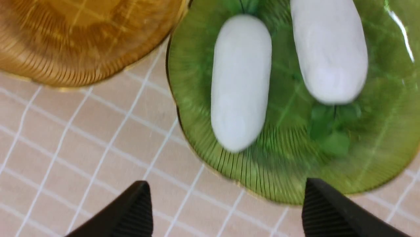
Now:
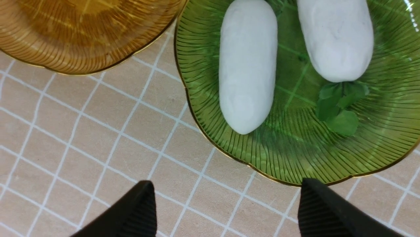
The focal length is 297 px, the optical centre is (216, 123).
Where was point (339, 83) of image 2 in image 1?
[332, 105]
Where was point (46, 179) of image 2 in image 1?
[31, 191]
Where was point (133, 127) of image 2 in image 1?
[122, 140]
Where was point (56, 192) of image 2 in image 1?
[41, 205]
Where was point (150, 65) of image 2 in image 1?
[140, 79]
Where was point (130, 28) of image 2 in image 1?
[121, 42]
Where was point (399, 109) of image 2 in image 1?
[389, 131]
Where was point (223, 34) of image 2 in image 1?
[217, 53]
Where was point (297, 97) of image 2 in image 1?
[289, 115]
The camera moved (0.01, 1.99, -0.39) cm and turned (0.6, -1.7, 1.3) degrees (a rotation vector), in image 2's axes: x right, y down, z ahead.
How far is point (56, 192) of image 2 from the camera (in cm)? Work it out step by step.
Same point in image 1: (41, 205)
Lens distortion: small
With the camera's turn undone = (41, 205) rotated by (-0.6, 1.7, -1.3) degrees = (54, 211)
Shift in y = 211 − 192 = 19 px
Pixels from centre = 211 − 123 = 88 px
Depth = (focal length × move down − pixels from centre × move ahead) ÷ shift = (297 × 1.99 − 88 × (-0.39)) ÷ 19 = (591.03 − (-34.32)) ÷ 19 = 625.35 ÷ 19 = 32.9 cm
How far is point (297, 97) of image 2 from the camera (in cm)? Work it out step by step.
Same point in image 1: (289, 115)
Lens distortion: small
With the camera's turn undone = (289, 115) rotated by (-0.6, 1.7, -1.3) degrees = (298, 116)
Shift in y = 116 − 97 = 19 px
Pixels from centre = 116 − 123 = -7 px
Depth = (focal length × move down − pixels from centre × move ahead) ÷ shift = (297 × 1.99 − (-7) × (-0.39)) ÷ 19 = (591.03 − 2.73) ÷ 19 = 588.3 ÷ 19 = 31.0 cm
